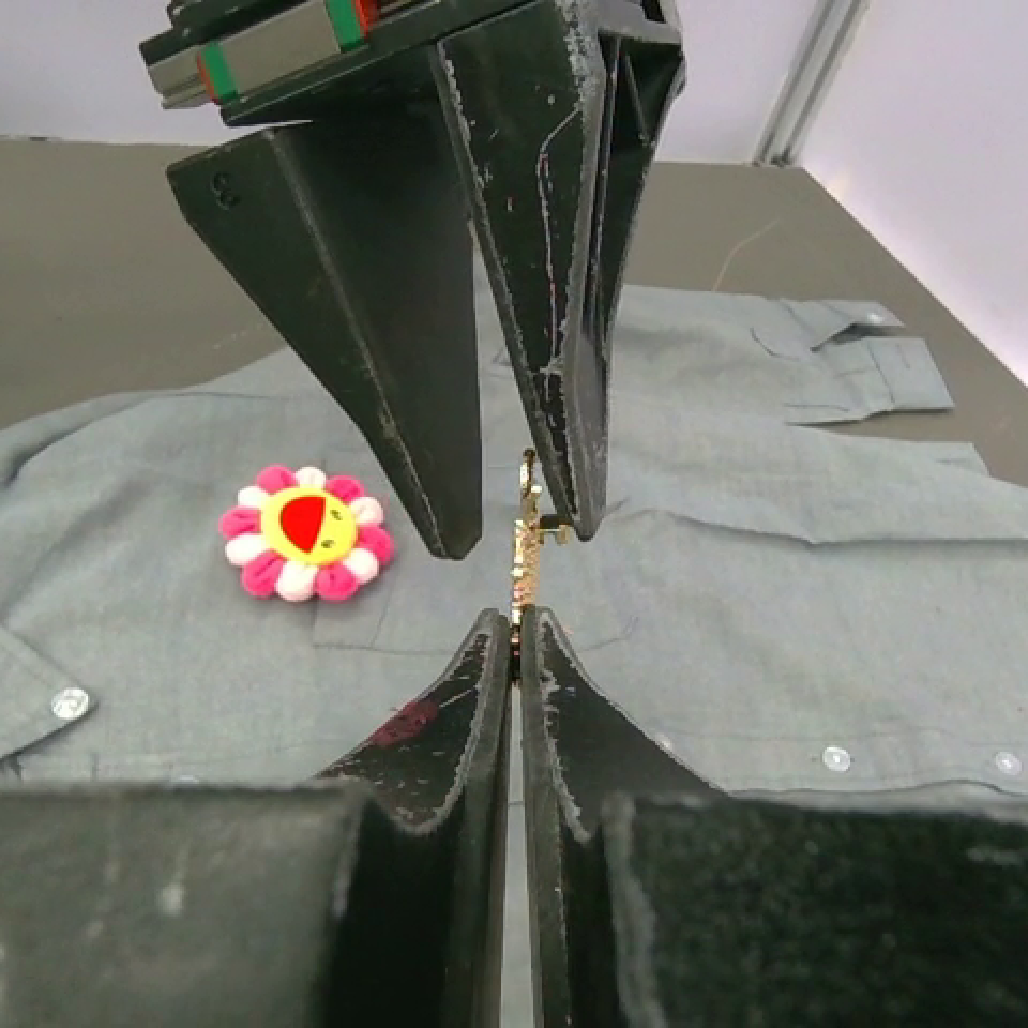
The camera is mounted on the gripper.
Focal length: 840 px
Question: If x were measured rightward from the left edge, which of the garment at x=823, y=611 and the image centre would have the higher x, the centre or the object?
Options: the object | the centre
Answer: the object

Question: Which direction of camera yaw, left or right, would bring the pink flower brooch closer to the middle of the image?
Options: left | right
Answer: left

